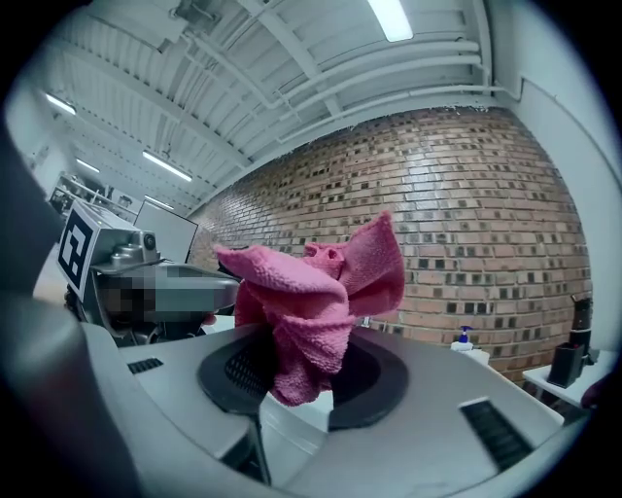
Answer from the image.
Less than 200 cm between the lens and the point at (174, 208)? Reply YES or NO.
NO
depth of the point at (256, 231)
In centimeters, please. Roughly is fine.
129 cm
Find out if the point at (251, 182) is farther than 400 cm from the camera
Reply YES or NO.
NO
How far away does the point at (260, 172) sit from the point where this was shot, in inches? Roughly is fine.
66 in
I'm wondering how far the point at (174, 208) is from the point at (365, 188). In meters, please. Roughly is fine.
5.28 m
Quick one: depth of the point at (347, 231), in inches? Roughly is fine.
32 in
